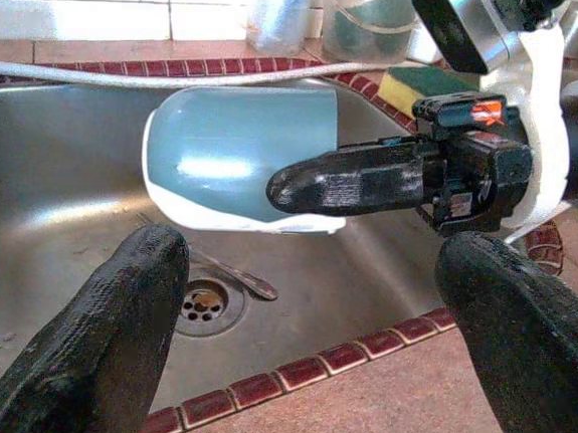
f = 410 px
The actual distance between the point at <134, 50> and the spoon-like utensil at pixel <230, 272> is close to 0.244 m.
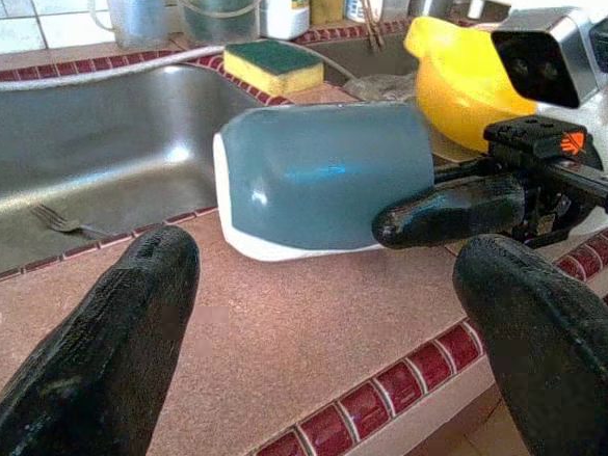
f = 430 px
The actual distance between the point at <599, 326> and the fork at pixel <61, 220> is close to 0.546 m.
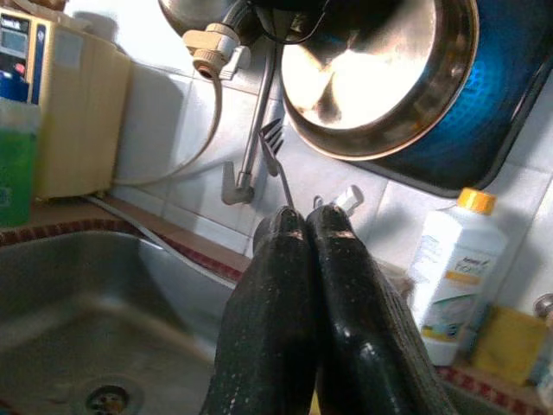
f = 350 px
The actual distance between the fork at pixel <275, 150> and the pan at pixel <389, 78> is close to 0.220 m.
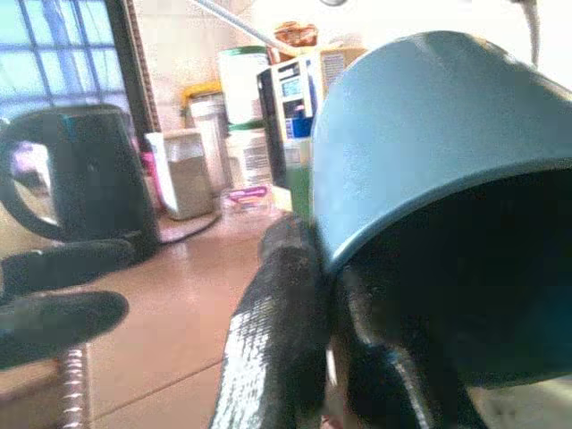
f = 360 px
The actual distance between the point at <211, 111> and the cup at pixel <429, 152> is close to 0.885 m.
